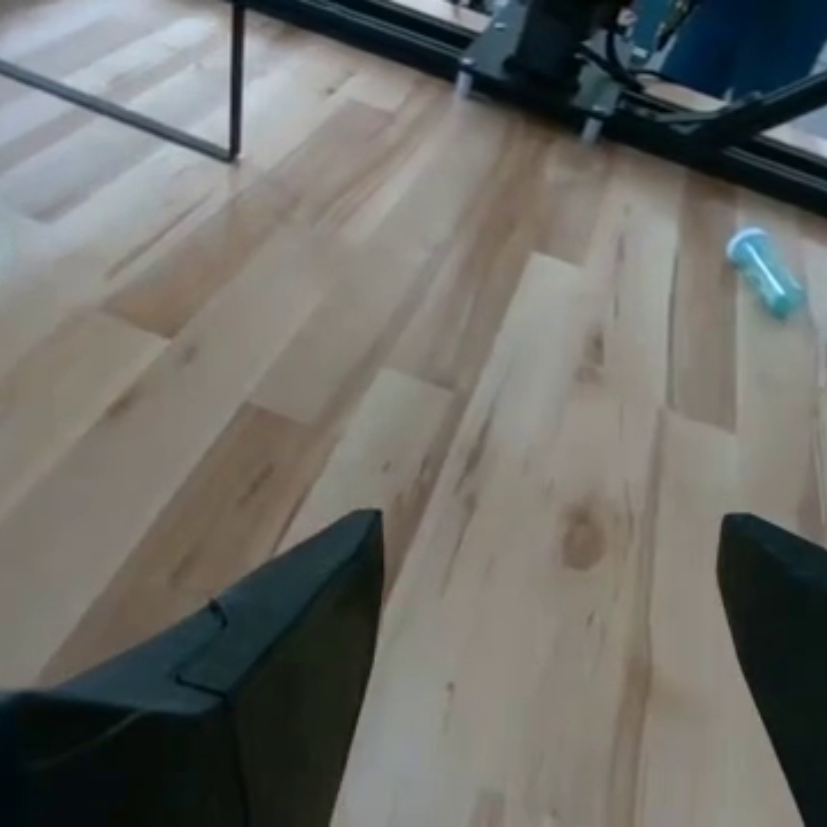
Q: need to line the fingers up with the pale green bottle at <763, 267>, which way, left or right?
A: right
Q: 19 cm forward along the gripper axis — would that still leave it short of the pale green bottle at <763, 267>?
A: Yes.
